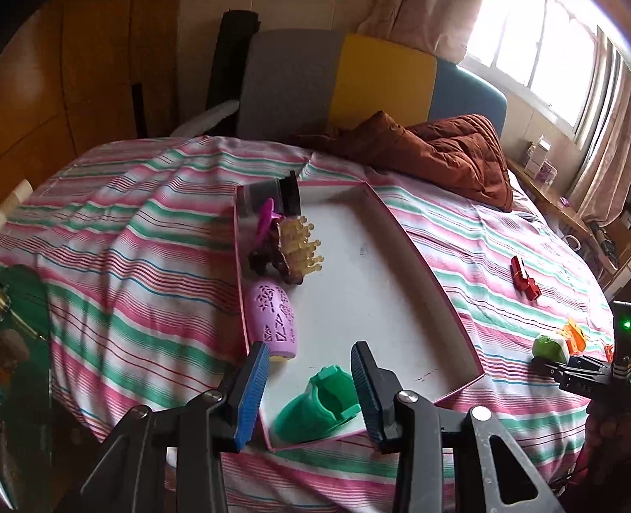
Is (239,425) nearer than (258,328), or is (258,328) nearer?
(239,425)

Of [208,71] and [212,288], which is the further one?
[208,71]

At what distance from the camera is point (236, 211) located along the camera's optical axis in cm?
27.8

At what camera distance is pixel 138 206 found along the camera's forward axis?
31.7 centimetres

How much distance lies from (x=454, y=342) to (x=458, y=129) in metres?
0.67

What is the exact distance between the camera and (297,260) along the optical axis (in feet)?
0.73

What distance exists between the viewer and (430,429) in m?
0.06

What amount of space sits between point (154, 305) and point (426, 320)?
0.902ft

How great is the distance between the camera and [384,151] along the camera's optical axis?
1.454 feet

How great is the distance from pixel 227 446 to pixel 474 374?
0.703ft

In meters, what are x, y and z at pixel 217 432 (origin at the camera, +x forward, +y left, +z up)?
(0.056, 0.028, -0.050)

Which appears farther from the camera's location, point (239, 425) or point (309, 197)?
point (309, 197)

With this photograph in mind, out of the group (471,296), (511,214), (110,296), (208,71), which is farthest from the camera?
(208,71)

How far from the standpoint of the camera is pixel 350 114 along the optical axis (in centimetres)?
88.5

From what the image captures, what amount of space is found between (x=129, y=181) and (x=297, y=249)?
378 mm

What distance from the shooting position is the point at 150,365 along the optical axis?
16.6 cm

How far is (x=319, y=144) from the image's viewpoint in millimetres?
489

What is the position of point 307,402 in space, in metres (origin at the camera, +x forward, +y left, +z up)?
(0.127, 0.004, -0.082)

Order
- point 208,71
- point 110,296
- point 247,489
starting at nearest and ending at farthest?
point 247,489, point 110,296, point 208,71

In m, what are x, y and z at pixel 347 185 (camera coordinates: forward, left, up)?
(0.358, -0.046, 0.103)

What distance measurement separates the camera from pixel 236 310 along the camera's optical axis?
22.0 cm

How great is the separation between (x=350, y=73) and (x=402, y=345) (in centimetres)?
97.5

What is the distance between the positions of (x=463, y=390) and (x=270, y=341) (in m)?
0.18
